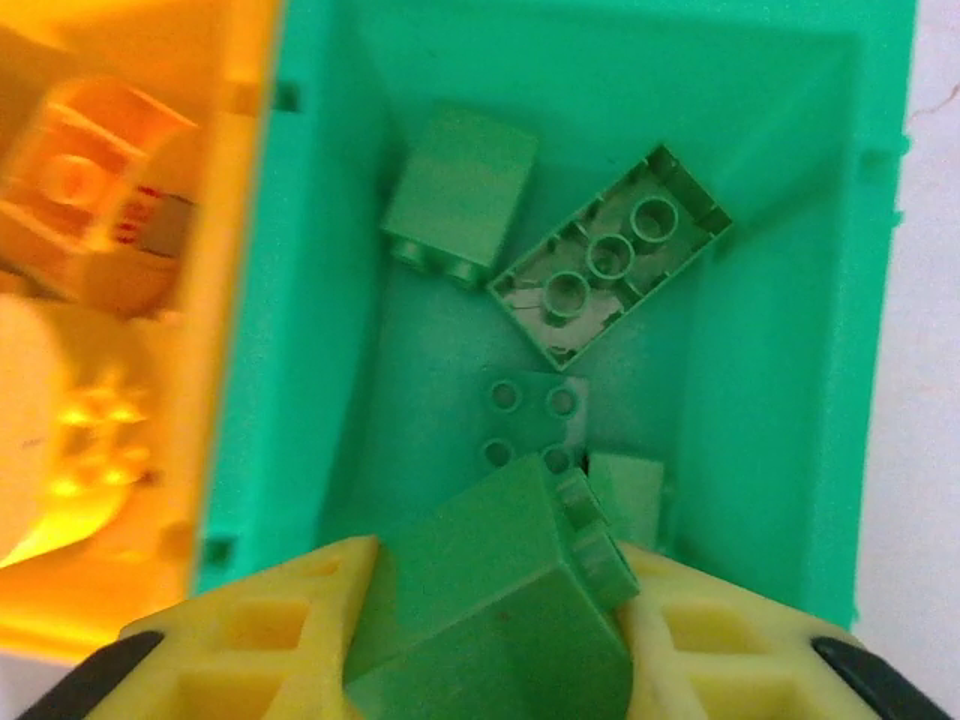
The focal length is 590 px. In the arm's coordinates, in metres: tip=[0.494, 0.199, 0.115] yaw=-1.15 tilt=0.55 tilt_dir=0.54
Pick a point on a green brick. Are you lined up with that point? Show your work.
Green brick: at (480, 602)
Going straight down, the gripper lands at: (485, 570)
Offset right in the image ≈ 0.001 m
Offset up in the image ≈ 0.004 m
Image right, in the arm's axes = (cos(yaw), sin(yaw)) = (cos(-1.15), sin(-1.15)) = (0.408, -0.913)
Image up, in the arm's axes = (-sin(yaw), cos(yaw)) = (0.913, 0.408)
Move = offset right × image right + offset up × image up = 0.001 × (0.408, -0.913) + 0.004 × (0.913, 0.408) = (0.004, 0.001) m
New position = tip + move = (0.494, 0.199) + (0.004, 0.001) = (0.498, 0.200) m
Distance to move = √(0.004² + 0.001²) = 0.004 m
Lined up (within 0.02 m)? 0.004 < 0.02, so yes
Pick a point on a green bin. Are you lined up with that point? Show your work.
Green bin: at (750, 377)
Going straight down, the gripper lands at: (485, 570)
Offset right in the image ≈ 0.059 m
Offset up in the image ≈ 0.033 m
Image right, in the arm's axes = (cos(yaw), sin(yaw)) = (cos(-1.15), sin(-1.15)) = (0.408, -0.913)
Image up, in the arm's axes = (-sin(yaw), cos(yaw)) = (0.913, 0.408)
Move = offset right × image right + offset up × image up = 0.059 × (0.408, -0.913) + 0.033 × (0.913, 0.408) = (0.054, -0.040) m
New position = tip + move = (0.494, 0.199) + (0.054, -0.040) = (0.548, 0.159) m
Distance to move = √(0.054² + (-0.040)²) = 0.067 m
Lined up (within 0.02 m)? 0.067 ≥ 0.02, so no
